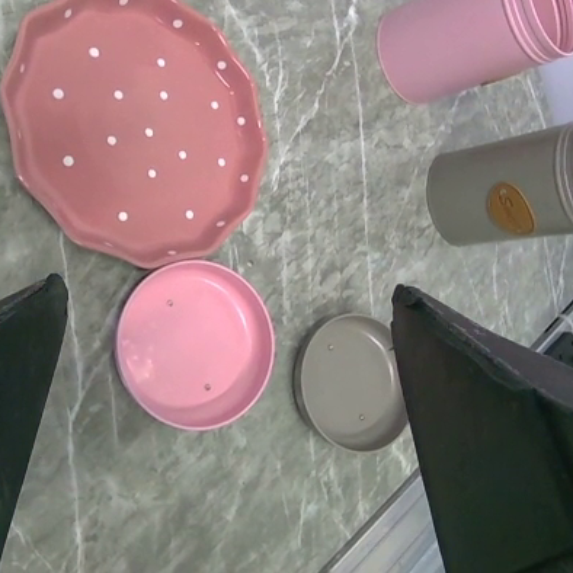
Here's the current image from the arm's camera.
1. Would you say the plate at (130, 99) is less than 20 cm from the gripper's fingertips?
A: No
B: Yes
A
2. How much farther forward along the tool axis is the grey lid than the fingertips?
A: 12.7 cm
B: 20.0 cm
A
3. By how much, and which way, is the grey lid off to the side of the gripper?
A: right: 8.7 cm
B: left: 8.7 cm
A
